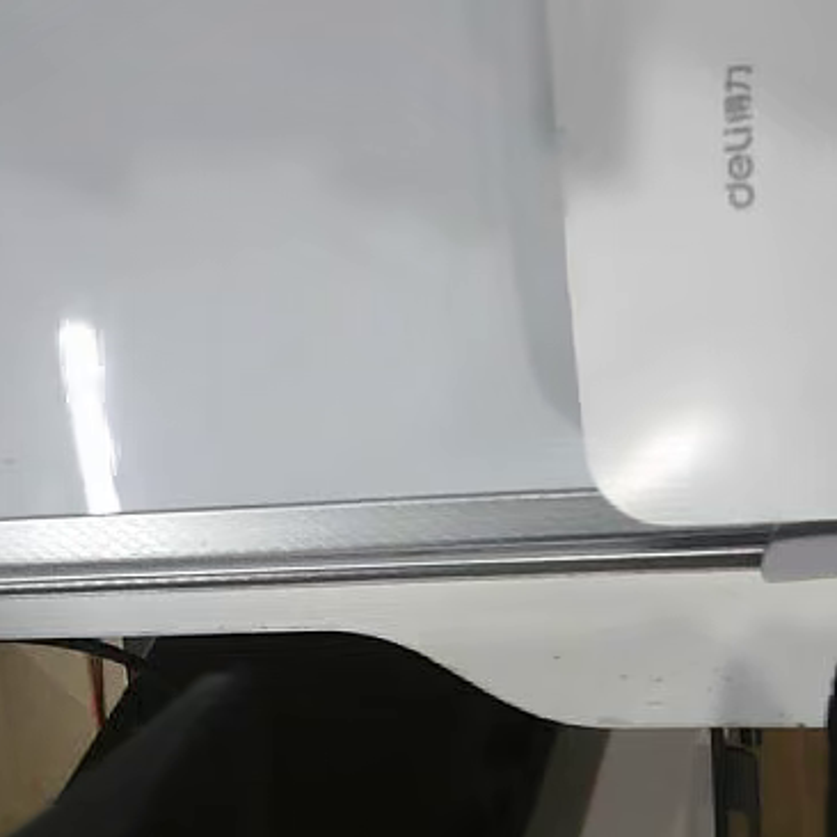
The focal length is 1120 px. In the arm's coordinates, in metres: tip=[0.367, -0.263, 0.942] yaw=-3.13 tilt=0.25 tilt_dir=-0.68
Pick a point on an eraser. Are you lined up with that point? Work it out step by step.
Eraser: at (751, 254)
Spot straight below the gripper: (623, 520)
Offset right in the picture ≈ 0.022 m
Offset up in the picture ≈ 0.048 m
Picture right, in the arm's axes = (cos(yaw), sin(yaw)) = (cos(-3.13), sin(-3.13)) = (-1.000, -0.012)
Picture up, in the arm's axes = (-sin(yaw), cos(yaw)) = (0.012, -1.000)
Move = offset right × picture right + offset up × picture up = 0.022 × (-1.000, -0.012) + 0.048 × (0.012, -1.000) = (-0.021, -0.048) m
Goal = tip + move = (0.367, -0.263) + (-0.021, -0.048) = (0.346, -0.311) m
Distance to move = √((-0.021)² + (-0.048)²) = 0.052 m
Lined up (within 0.02 m)? 0.052 ≥ 0.02, so no
